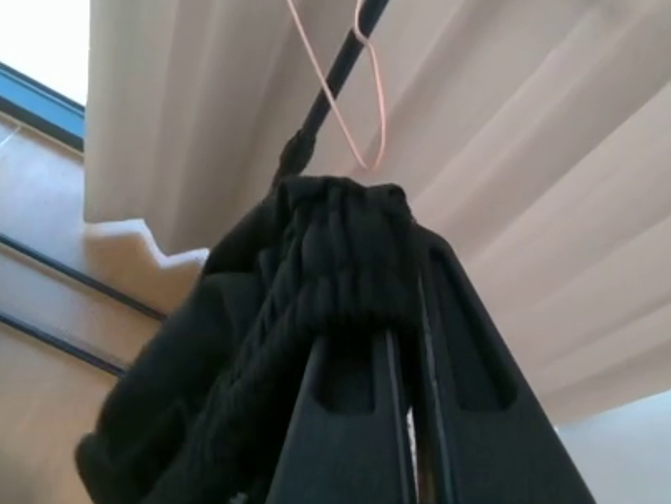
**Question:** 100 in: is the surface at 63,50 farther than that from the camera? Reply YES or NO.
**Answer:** NO

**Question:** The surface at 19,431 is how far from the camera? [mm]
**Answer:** 1120 mm

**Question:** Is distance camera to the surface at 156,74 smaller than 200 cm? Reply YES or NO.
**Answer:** YES

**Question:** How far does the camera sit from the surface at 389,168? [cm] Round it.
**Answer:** 98 cm

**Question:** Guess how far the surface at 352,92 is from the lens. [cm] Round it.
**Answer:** 85 cm

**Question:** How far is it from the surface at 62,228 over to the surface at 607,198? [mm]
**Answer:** 1231 mm

